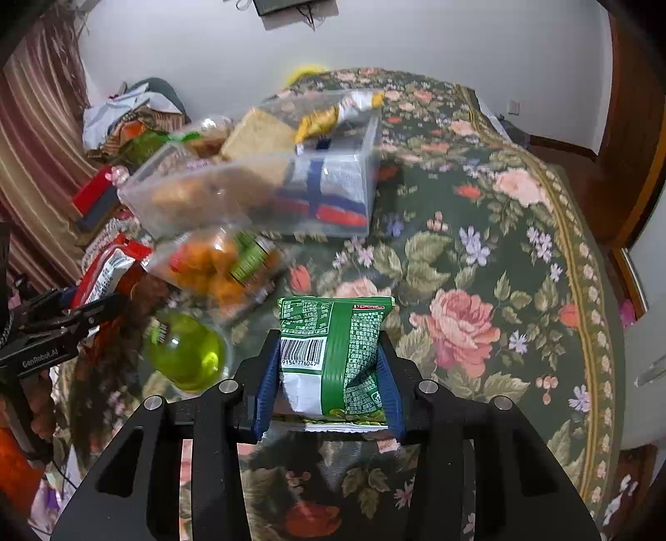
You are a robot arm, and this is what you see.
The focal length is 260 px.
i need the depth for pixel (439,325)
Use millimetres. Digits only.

141

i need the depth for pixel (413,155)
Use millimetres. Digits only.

283

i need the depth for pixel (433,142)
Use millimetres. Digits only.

320

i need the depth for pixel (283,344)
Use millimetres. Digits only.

107

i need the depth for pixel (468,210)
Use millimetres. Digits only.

167

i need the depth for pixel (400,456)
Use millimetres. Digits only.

101

